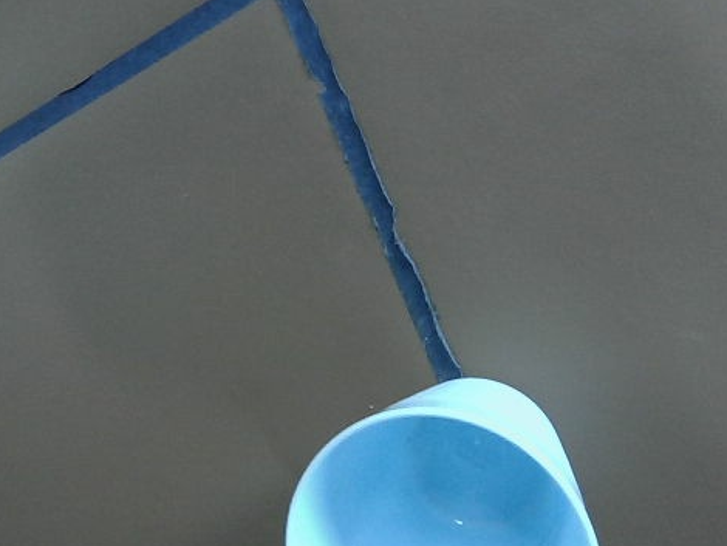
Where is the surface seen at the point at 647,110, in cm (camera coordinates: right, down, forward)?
(8.9, -5.1, 22.9)

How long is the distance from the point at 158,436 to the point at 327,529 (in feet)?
0.39

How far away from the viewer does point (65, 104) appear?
28.8 cm

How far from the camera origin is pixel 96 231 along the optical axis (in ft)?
0.95

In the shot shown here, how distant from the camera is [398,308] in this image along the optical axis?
0.839 feet

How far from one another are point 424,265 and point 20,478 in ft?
0.67

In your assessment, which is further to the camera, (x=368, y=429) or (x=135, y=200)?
(x=135, y=200)

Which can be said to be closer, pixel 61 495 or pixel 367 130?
pixel 367 130

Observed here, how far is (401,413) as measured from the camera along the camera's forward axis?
0.18m

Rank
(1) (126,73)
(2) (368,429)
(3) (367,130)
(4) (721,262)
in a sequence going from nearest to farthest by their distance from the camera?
(2) (368,429) → (4) (721,262) → (3) (367,130) → (1) (126,73)

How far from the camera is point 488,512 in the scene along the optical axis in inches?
9.60

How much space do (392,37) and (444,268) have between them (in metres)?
0.08

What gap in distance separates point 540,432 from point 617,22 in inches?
5.14

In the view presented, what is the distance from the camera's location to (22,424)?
30.7cm

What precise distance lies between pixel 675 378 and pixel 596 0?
123mm

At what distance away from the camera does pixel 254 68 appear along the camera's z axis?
0.868 ft

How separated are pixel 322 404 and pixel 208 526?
0.239 ft

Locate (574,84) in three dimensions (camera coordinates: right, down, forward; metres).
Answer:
(0.068, -0.061, 0.234)

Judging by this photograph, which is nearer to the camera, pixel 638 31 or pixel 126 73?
pixel 638 31

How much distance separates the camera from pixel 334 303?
26.3 cm

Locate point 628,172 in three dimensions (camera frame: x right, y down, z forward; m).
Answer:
(0.085, -0.032, 0.232)

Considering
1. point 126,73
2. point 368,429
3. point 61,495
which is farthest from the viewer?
point 61,495

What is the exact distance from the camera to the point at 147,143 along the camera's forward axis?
27.9 centimetres
